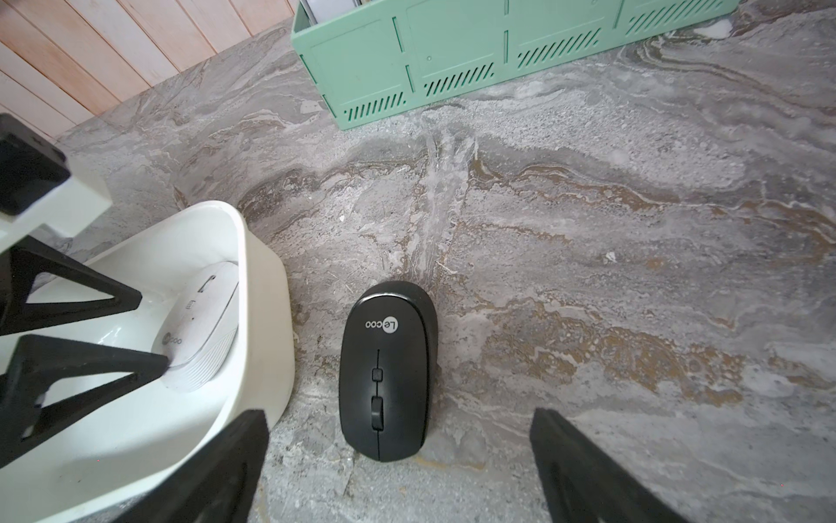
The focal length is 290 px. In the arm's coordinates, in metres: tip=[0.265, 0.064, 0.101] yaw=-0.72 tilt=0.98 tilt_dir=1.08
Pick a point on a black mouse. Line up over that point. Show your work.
Black mouse: pixel (386, 371)
Going straight down, the gripper lands at: (453, 422)
Offset right in the picture: about -0.032 m
Offset up in the picture: about 0.024 m
Picture right, in the arm's axes = (cos(yaw), sin(yaw)) = (cos(-0.72), sin(-0.72)) = (0.752, -0.659)
Picture up, in the arm's axes = (-sin(yaw), cos(yaw)) = (0.659, 0.752)
Move = offset right * picture right + offset up * picture up = -0.032 * (0.752, -0.659) + 0.024 * (0.659, 0.752) = (-0.008, 0.039) m
Target = tip + move = (0.265, 0.064) + (-0.008, 0.039) = (0.257, 0.103) m
Length of the move = sqrt((-0.008)^2 + 0.039^2) = 0.040 m
Lined up already (within 0.02 m)? 0.040 >= 0.02, so no
